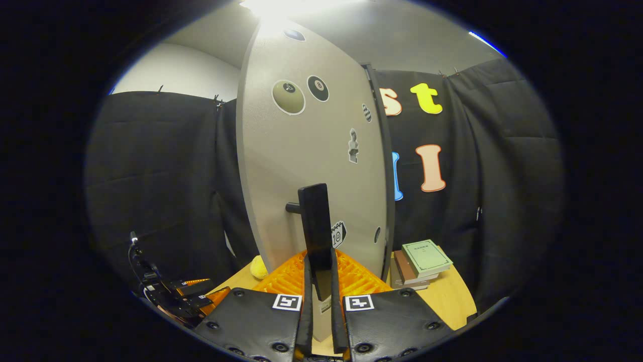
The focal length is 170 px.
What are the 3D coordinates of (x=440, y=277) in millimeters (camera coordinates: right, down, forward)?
(544, 480, 464)

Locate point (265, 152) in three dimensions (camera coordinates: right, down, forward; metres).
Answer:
(-0.045, -0.030, 0.119)

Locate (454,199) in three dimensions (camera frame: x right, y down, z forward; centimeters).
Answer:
(79.9, 9.8, 72.8)

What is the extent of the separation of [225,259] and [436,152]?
4.869 ft

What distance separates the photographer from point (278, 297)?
6.3 cm

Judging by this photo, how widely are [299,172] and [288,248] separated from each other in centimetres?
7.9

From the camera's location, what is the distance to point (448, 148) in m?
0.727

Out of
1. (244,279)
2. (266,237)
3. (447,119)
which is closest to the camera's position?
(266,237)

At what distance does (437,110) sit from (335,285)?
114.9cm

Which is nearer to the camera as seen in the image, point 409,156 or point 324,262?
point 324,262

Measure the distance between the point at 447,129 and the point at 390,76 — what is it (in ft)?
1.833

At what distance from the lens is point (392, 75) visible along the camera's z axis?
0.787 m

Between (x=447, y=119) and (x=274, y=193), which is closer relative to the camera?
(x=274, y=193)

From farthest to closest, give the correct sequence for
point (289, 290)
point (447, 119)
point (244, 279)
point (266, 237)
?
1. point (447, 119)
2. point (244, 279)
3. point (266, 237)
4. point (289, 290)

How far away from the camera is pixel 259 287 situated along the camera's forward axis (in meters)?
0.076

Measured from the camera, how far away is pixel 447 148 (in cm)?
72.8

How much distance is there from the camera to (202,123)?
686 mm

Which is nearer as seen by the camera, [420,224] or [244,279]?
[244,279]

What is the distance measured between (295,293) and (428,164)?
0.953 metres

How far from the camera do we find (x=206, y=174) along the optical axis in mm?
735

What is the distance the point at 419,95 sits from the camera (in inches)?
29.60

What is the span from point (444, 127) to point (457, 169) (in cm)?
30.6

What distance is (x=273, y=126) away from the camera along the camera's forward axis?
0.124 m
